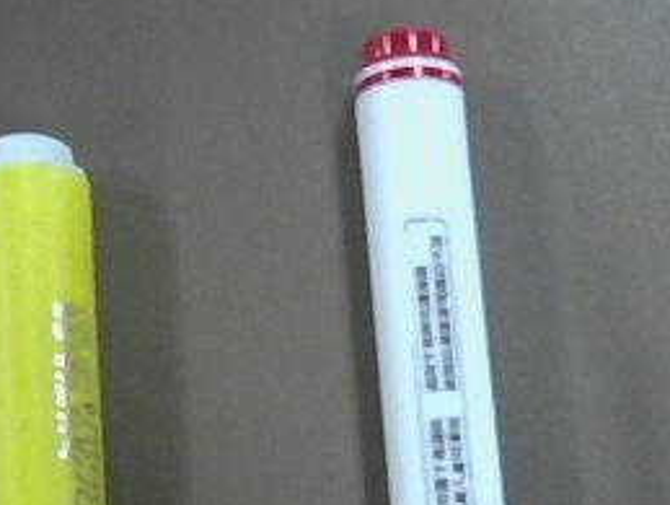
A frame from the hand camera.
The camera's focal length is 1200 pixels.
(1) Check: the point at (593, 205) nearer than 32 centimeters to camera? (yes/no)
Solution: Yes.
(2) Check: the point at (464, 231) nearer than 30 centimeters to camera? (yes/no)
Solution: Yes.
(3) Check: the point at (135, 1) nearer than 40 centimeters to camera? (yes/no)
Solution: Yes.
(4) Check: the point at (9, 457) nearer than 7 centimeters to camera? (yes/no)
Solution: No.
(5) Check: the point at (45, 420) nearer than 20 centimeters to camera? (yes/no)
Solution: Yes.
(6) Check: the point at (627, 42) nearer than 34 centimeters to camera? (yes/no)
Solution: Yes.
